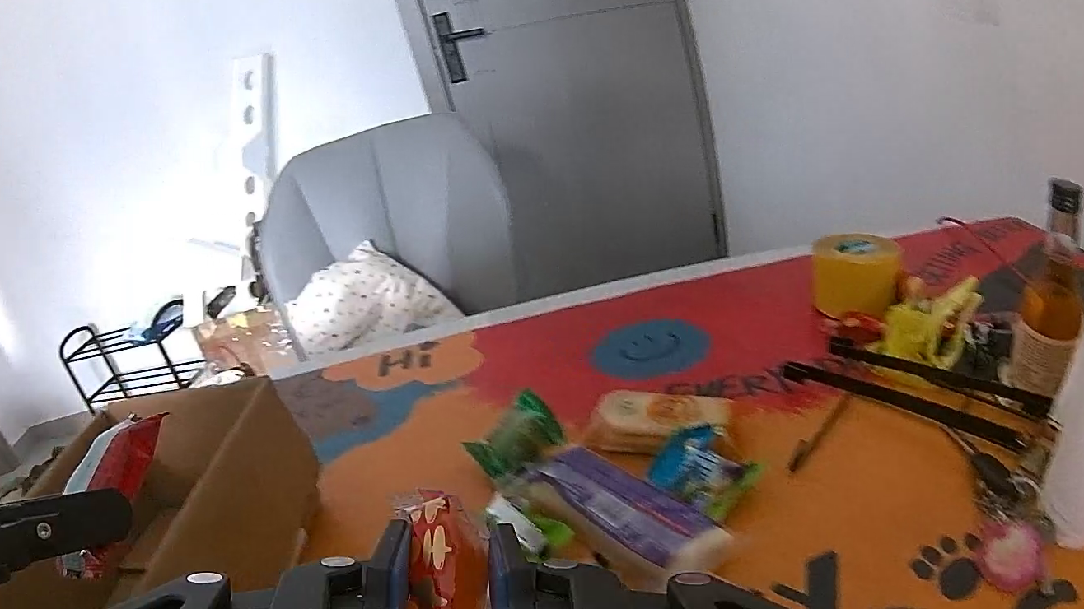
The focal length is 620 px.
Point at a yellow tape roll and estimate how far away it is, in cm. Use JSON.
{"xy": [853, 271], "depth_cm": 39.5}
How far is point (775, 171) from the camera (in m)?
1.36
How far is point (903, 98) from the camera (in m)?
0.71
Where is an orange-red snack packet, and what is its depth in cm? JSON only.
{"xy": [437, 587], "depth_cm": 11.9}
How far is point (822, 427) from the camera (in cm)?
32.9
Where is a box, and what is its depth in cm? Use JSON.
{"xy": [238, 471], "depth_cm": 31.1}
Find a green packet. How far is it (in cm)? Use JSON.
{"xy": [516, 433], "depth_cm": 37.1}
